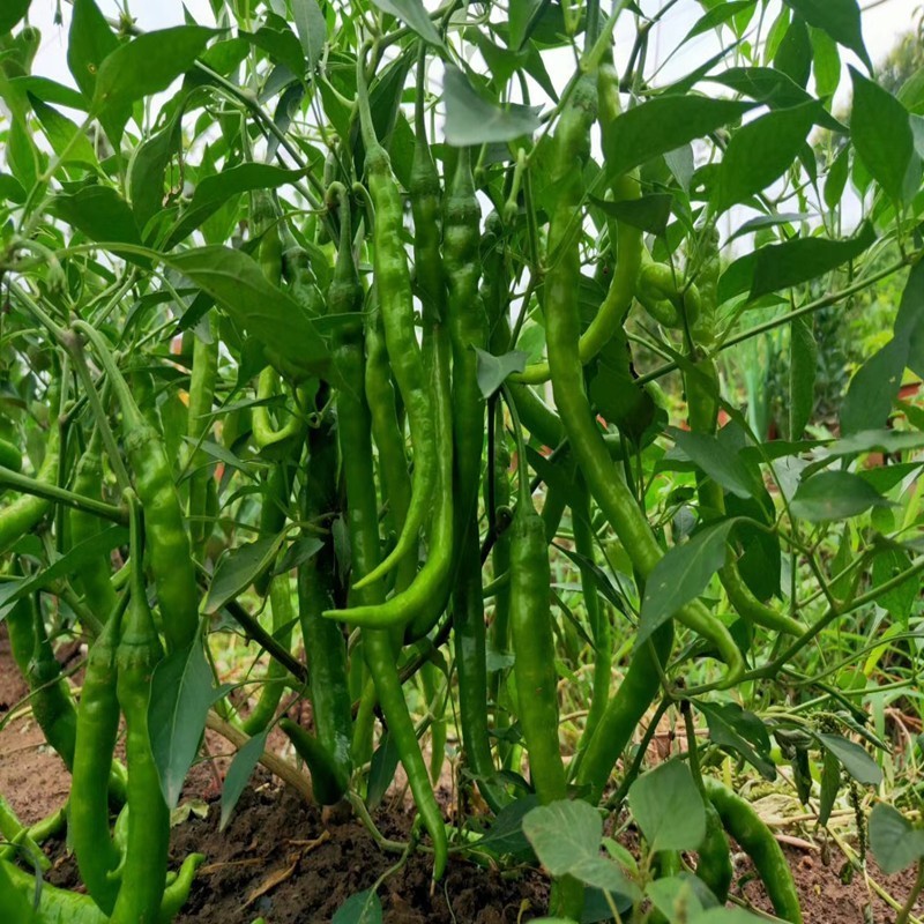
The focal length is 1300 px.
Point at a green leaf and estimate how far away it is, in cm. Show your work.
Location: (178, 714)
Edge pixels: (169, 806), (196, 638)
Size in pixels = √((196 − 169)² + (806 − 638)²) = 170 px
Physical size ≈ 5.8 cm
Depth = focal length × physical size / size in pixels = 1300 × 5.8 / 170 = 44.4 cm
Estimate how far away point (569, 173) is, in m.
0.463
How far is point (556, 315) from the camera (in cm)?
47.0
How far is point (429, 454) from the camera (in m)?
0.493
